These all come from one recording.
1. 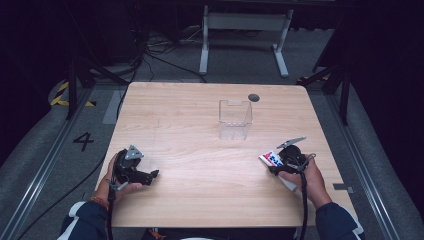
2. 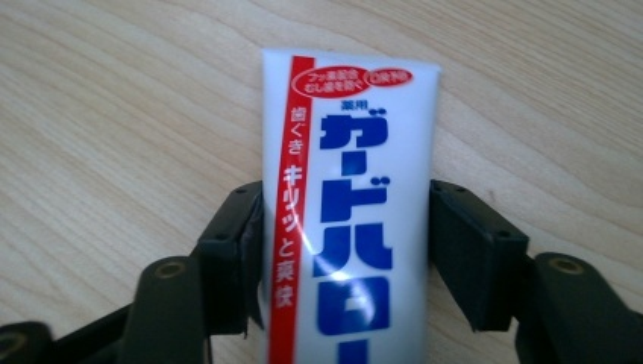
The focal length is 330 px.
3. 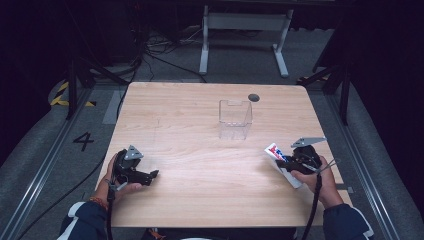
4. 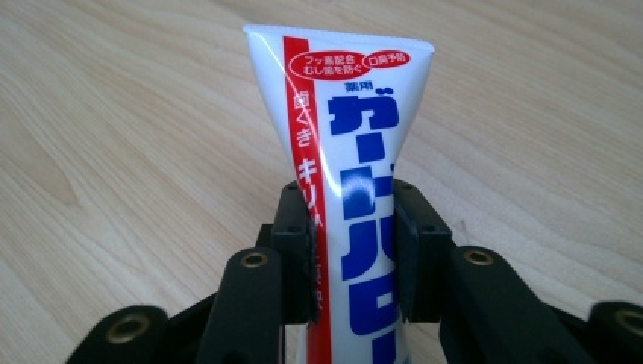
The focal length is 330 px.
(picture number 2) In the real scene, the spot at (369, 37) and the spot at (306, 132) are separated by six centimetres, point to point.
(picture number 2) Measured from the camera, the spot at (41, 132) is twelve centimetres away.
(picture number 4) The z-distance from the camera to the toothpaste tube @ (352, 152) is eight centimetres.
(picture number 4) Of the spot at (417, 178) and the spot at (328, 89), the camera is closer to the spot at (328, 89).
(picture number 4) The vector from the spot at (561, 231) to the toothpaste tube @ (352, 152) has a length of twelve centimetres.
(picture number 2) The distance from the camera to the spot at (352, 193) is eight centimetres.
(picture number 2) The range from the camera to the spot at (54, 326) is ten centimetres.
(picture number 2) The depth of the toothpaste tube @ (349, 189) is eight centimetres.
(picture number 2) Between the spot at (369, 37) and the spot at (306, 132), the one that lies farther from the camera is the spot at (369, 37).
